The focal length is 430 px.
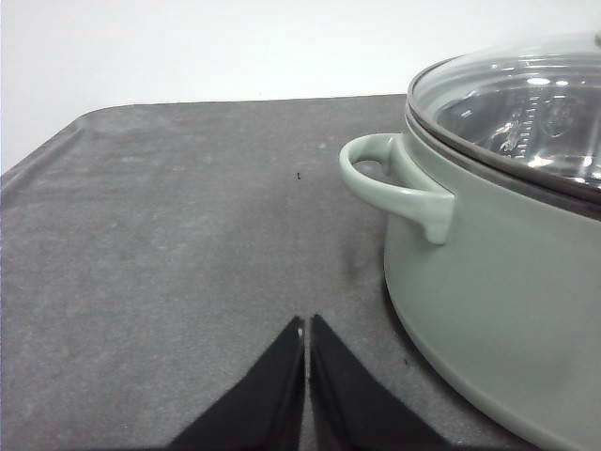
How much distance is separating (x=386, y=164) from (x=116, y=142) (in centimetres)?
47.4

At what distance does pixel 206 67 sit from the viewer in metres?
0.695

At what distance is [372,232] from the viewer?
0.382 metres

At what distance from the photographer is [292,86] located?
2.352 ft

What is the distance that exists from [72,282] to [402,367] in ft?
0.850

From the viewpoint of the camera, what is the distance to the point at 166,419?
0.237m

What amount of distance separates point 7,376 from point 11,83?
0.618 m

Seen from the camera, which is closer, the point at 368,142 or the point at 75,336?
the point at 368,142

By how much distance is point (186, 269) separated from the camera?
348mm

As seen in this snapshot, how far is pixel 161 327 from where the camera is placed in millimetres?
295

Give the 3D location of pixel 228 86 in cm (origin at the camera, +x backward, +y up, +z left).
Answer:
(-71.4, 23.0, 14.0)

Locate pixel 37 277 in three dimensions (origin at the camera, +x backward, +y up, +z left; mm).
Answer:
(-344, -42, 221)

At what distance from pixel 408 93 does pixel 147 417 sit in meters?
0.230

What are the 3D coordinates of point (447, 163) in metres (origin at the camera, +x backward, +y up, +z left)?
(-0.178, 0.025, -0.056)

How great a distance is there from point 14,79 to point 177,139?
13.24 inches

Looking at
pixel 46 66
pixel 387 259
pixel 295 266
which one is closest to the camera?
pixel 387 259

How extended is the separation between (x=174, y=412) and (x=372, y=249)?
195mm

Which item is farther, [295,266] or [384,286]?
[295,266]

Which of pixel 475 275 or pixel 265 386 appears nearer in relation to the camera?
pixel 265 386

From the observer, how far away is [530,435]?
190 mm

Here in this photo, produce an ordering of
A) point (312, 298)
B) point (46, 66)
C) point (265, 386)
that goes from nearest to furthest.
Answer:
point (265, 386) < point (312, 298) < point (46, 66)

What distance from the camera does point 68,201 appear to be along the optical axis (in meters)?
0.449

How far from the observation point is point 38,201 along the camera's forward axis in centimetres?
45.1
